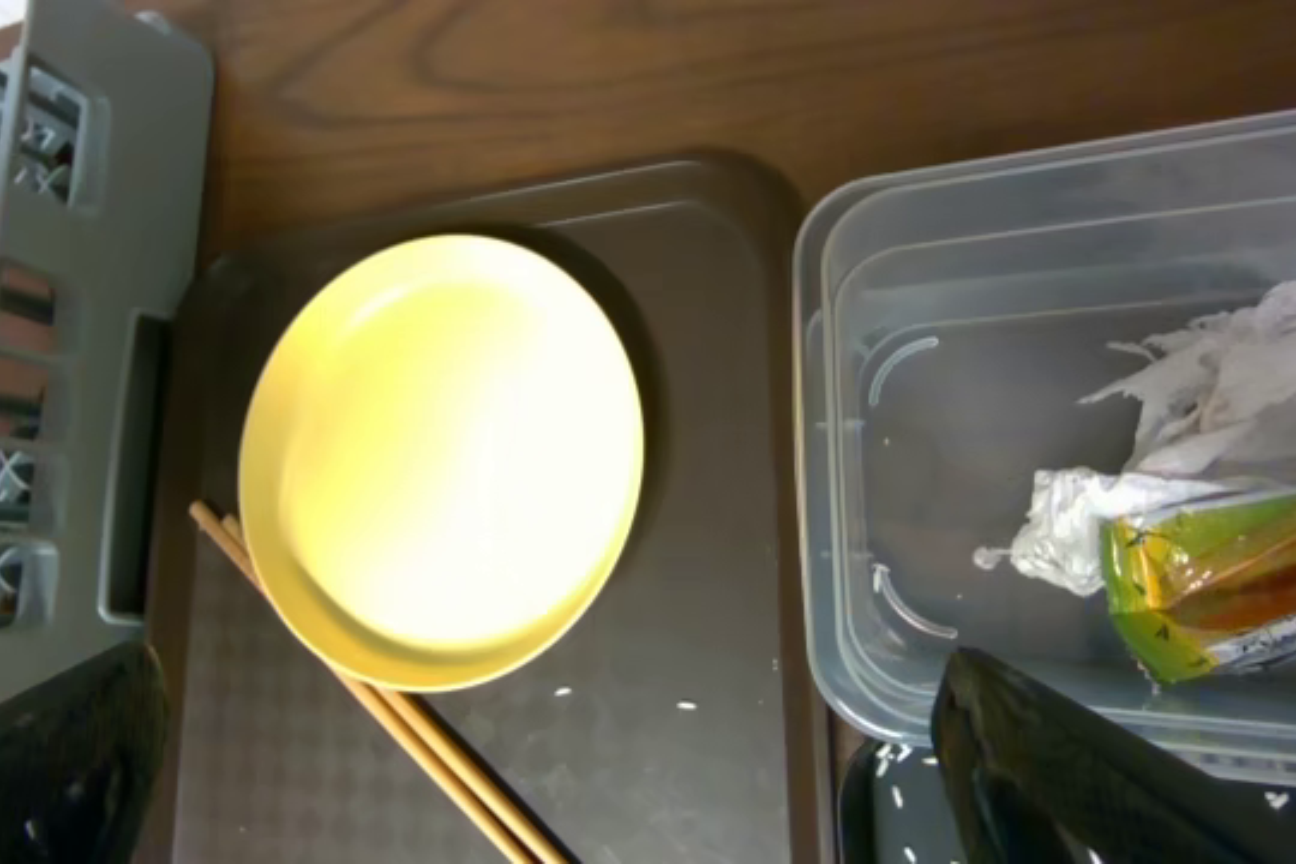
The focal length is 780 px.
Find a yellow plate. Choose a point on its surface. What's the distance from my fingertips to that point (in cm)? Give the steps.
Where the fingertips would meet: at (538, 714), depth ≈ 9.5 cm
Yellow plate: at (442, 457), depth ≈ 33.2 cm
Ahead = object depth - fingertip depth = 33.2 - 9.5 = 23.7 cm
Right of the fingertips ≈ -4.1 cm
Down from the fingertips ≈ -2.3 cm
Distance = sqrt(ahead^2 + right^2 + down^2) = sqrt(23.7^2 + (-4.1)^2 + (-2.3)^2) = 24.2 cm
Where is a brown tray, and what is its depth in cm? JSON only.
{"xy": [651, 781], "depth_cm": 28.0}
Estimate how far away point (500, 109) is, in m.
0.355
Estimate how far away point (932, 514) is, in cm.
25.9
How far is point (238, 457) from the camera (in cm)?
37.4
